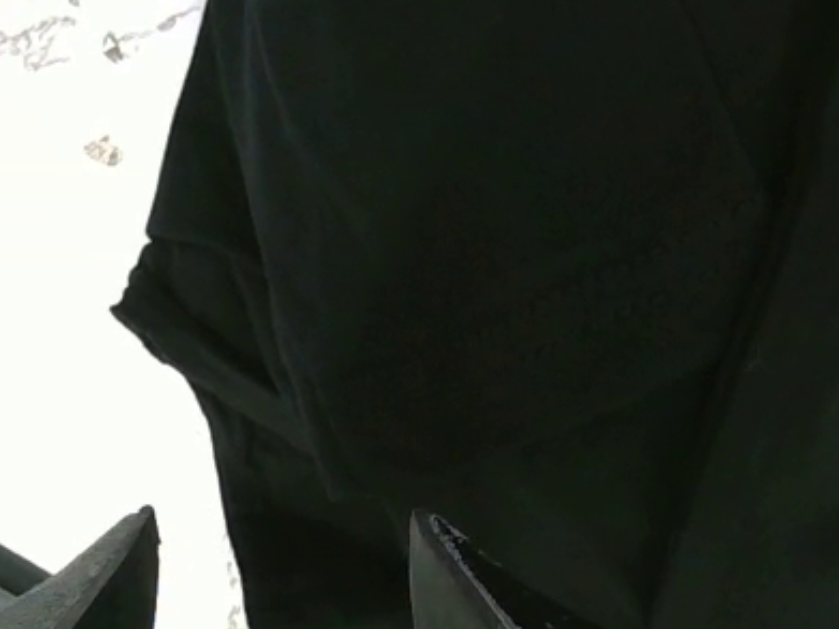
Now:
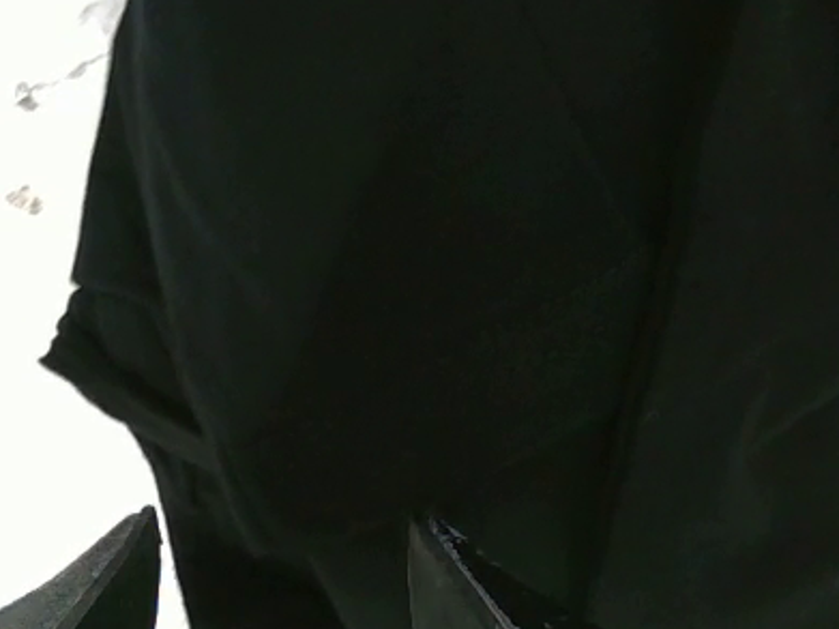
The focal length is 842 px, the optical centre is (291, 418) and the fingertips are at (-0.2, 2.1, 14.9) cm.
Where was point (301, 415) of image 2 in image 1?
[394, 357]
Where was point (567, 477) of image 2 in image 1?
[656, 431]
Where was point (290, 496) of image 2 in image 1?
[377, 438]
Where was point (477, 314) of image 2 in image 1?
[582, 260]
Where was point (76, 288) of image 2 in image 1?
[150, 240]
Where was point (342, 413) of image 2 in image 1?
[436, 355]
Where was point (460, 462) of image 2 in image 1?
[553, 408]
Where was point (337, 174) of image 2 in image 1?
[453, 116]
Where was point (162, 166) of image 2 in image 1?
[269, 96]
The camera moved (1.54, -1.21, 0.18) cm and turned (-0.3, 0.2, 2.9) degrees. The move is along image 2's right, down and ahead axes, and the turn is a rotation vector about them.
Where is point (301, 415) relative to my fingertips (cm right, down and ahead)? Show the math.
In image 1: (394, 357)
Lens distortion: small
With the camera's turn undone = (394, 357) rotated by (0.3, -0.2, -2.9) degrees = (388, 348)
Disparity in x = 388 - 301 = 87 px
Pixels from centre = 388 - 291 = 97 px
Depth = (focal length × move right - pixels from centre × move ahead) / disparity = (842 × 1.54 - 97 × 0.18) / 87 = (1296.68 - 17.46) / 87 = 1279.22 / 87 = 14.7 cm
Right of the camera = (x - centre x) × depth / focal length = (301 - 291) × 14.7 / 842 = 0.2 cm
Down from the camera = (y - centre y) × depth / focal length = (415 - 418) × 14.7 / 842 = -0.1 cm
Offset = (right, down, depth) - fingertips = (0.2, -0.1, 14.7) - (-0.2, 2.1, 14.9) = (0.4, -2.2, -0.2) cm
Between the fingers? maybe
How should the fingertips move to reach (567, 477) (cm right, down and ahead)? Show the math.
In image 1: (656, 431)
Lens distortion: small
With the camera's turn undone = (656, 431) rotated by (0.3, -0.2, -2.9) degrees = (653, 408)
Disparity in x = 653 - 567 = 86 px
Pixels from centre = 653 - 291 = 362 px
Depth = (focal length × move right - pixels from centre × move ahead) / disparity = (842 × 1.54 - 362 × 0.18) / 86 = (1296.68 - 65.16) / 86 = 1231.52 / 86 = 14.3 cm
Right of the camera = (x - centre x) × depth / focal length = (567 - 291) × 14.3 / 842 = 4.7 cm
Down from the camera = (y - centre y) × depth / focal length = (477 - 418) × 14.3 / 842 = 1.0 cm
Offset = (right, down, depth) - fingertips = (4.7, 1.0, 14.3) - (-0.2, 2.1, 14.9) = (4.9, -1.1, -0.6) cm
Between the fingers? maybe
